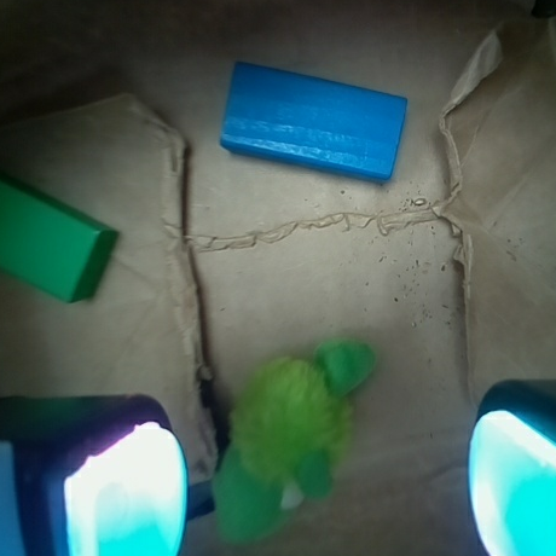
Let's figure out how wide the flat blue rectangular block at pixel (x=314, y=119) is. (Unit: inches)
Approximately 1.2 in.

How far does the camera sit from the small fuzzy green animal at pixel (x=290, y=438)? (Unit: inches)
Approximately 4.9 in.

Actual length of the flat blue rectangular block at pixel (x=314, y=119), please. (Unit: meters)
Approximately 0.062 m.

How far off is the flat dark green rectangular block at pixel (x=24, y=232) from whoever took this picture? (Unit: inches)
Approximately 5.5 in.

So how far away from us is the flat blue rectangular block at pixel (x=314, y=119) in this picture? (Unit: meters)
Approximately 0.138 m.

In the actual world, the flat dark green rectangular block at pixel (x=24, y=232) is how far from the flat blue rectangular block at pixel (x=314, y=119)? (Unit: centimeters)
Approximately 11.3 cm.

